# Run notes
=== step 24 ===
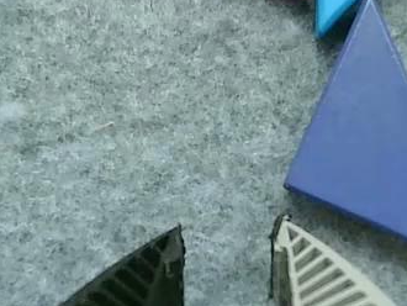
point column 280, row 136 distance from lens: 134 millimeters
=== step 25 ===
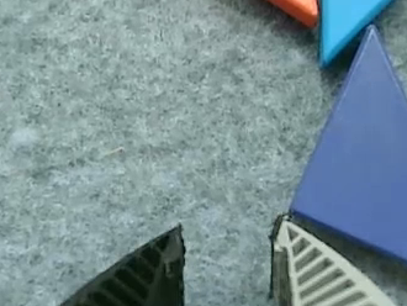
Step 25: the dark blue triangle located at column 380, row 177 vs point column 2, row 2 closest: the dark blue triangle located at column 380, row 177
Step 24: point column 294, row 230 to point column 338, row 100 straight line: 30 millimeters
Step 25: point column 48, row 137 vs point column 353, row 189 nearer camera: point column 353, row 189
